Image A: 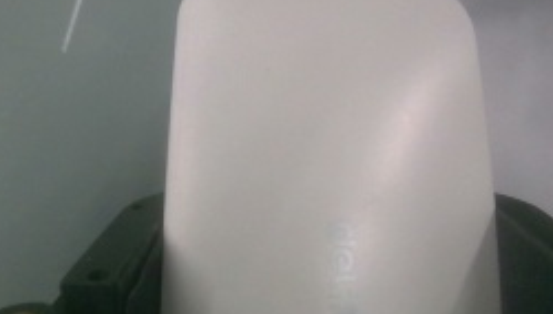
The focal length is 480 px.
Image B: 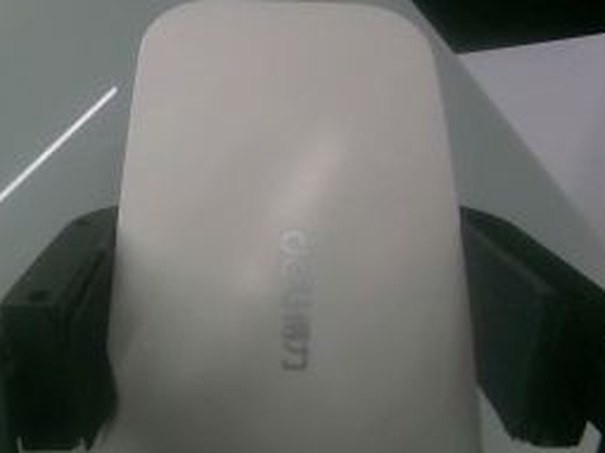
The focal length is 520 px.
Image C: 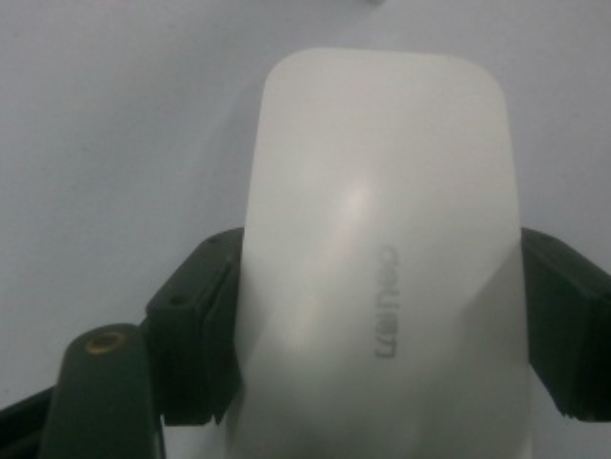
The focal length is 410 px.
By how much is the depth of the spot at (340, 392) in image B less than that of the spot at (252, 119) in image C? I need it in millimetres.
55 mm
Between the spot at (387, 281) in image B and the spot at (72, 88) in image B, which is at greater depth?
the spot at (72, 88) in image B
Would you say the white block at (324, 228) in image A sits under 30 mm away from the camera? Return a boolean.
false
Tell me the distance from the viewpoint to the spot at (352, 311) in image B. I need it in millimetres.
approximately 85 mm
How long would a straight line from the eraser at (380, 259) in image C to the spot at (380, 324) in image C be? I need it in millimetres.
approximately 13 mm
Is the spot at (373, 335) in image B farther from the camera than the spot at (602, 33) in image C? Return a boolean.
false
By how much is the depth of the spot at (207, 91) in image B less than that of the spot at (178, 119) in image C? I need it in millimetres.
47 mm
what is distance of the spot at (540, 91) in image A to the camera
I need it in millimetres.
approximately 262 mm
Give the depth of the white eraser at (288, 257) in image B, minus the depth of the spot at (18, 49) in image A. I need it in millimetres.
-41 mm
